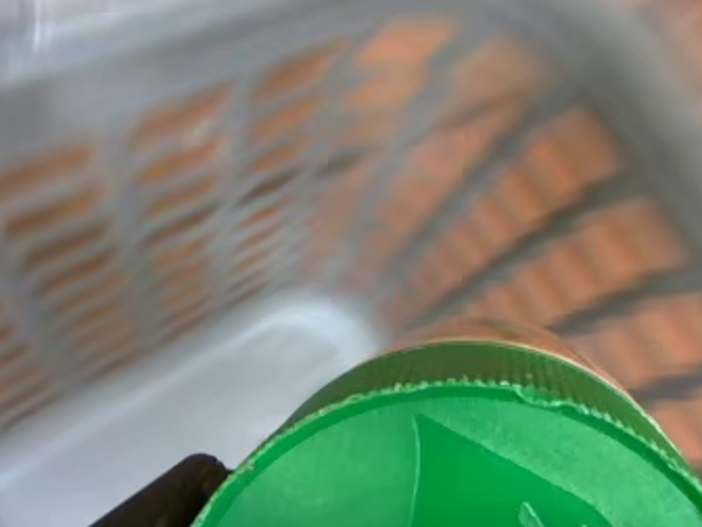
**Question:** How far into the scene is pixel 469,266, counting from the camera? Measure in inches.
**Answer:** I'd say 11.6in.

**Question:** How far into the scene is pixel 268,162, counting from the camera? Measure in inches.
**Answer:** I'd say 9.6in.

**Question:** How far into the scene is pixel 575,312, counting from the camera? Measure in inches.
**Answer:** I'd say 9.9in.

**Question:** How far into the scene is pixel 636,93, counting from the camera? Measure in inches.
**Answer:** I'd say 7.2in.

